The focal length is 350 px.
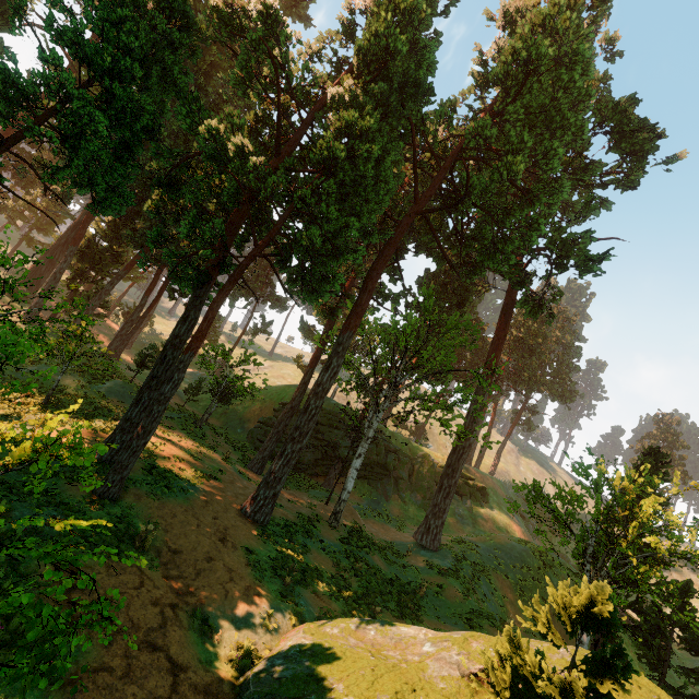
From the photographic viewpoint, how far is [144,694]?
7184 millimetres

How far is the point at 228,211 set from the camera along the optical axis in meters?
21.5

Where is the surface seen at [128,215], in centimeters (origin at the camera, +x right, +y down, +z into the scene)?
(-2330, -1409, 3681)

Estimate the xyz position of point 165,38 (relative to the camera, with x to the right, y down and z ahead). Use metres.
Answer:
(-9.31, -15.73, 17.69)

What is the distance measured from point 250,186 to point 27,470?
15762 millimetres

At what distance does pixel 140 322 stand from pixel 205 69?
31.7 m

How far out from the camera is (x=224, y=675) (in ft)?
28.5

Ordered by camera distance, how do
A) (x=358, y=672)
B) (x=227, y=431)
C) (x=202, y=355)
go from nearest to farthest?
(x=358, y=672)
(x=202, y=355)
(x=227, y=431)

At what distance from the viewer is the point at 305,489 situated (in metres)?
28.8

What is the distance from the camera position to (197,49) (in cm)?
1862

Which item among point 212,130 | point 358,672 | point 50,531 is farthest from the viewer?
point 212,130

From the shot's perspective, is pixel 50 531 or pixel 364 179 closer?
pixel 50 531

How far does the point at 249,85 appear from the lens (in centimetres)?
1925

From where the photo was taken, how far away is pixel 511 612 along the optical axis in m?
25.4

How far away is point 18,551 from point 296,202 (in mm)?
15418

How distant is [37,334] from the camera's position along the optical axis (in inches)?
519

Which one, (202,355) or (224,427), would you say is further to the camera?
(224,427)

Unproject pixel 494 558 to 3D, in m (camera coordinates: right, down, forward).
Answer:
(12.02, 17.37, 29.03)

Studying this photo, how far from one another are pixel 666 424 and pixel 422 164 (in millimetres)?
69532

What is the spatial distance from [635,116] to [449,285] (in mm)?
18621

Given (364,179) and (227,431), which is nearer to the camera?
(364,179)

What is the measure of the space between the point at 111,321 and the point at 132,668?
202ft

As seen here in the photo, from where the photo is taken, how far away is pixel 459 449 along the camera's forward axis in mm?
28406
